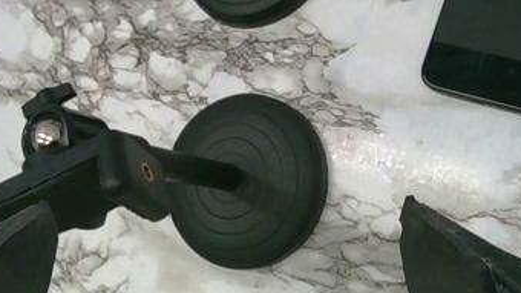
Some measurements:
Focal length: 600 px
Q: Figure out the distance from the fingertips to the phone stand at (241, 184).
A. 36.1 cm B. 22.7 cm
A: B. 22.7 cm
